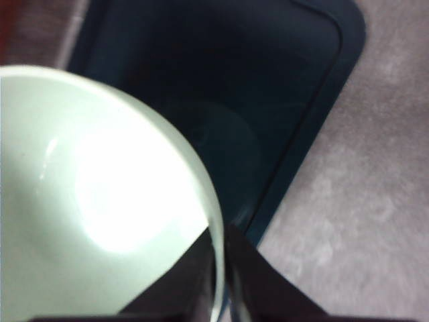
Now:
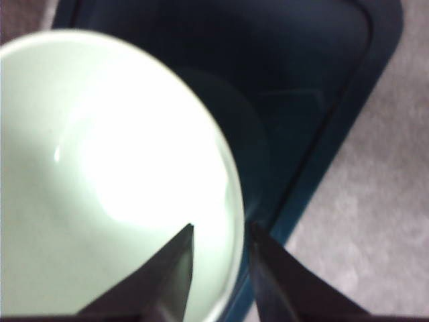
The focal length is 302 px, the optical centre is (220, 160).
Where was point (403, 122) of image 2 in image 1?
[368, 116]
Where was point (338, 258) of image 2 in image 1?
[315, 234]
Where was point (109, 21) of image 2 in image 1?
[123, 27]
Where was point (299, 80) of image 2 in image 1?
[283, 80]
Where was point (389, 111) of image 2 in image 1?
[356, 107]
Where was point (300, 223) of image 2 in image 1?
[284, 203]
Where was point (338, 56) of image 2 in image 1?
[314, 60]
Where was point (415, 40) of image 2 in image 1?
[377, 49]
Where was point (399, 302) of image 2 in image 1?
[368, 272]
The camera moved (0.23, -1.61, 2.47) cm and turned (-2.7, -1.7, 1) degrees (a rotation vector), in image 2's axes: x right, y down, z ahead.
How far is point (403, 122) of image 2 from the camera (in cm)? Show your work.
In image 1: (368, 116)
Lens distortion: small
Corrected for the turn = (368, 116) rotated by (2.7, 1.7, -1) degrees = (380, 98)
Disparity in y = 98 - 122 = -24 px
Pixels from centre = 98 - 160 = -62 px
Depth = (focal length * move down - pixels from centre * move ahead) / disparity = (302 * (-1.61) - (-62) * 2.47) / (-24) = (-486.22 - (-153.14)) / (-24) = -333.08 / (-24) = 13.9 cm
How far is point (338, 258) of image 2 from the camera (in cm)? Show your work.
In image 1: (315, 234)
Lens distortion: small
Corrected for the turn = (315, 234) rotated by (2.7, 1.7, -1) degrees = (325, 218)
Disparity in y = 218 - 258 = -40 px
Pixels from centre = 218 - 160 = 58 px
Depth = (focal length * move down - pixels from centre * move ahead) / disparity = (302 * (-1.61) - 58 * 2.47) / (-40) = (-486.22 - 143.26) / (-40) = -629.48 / (-40) = 15.7 cm
